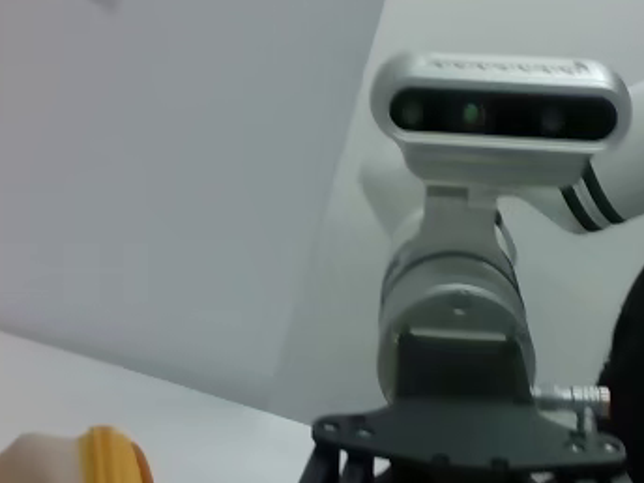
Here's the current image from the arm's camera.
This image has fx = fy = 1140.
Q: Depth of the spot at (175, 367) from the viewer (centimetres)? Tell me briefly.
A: The camera is separated from the spot at (175, 367) by 88.7 centimetres.
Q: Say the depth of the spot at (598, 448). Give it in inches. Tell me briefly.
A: The camera is separated from the spot at (598, 448) by 14.4 inches.
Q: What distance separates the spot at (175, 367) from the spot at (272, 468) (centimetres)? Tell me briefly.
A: The spot at (175, 367) and the spot at (272, 468) sit about 18.8 centimetres from each other.
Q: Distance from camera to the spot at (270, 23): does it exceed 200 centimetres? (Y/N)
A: N
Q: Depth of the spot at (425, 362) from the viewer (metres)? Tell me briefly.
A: From the viewpoint of this photo, the spot at (425, 362) is 0.413 metres away.
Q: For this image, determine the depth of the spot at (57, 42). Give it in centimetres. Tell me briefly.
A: From the lens, the spot at (57, 42) is about 86.1 centimetres away.
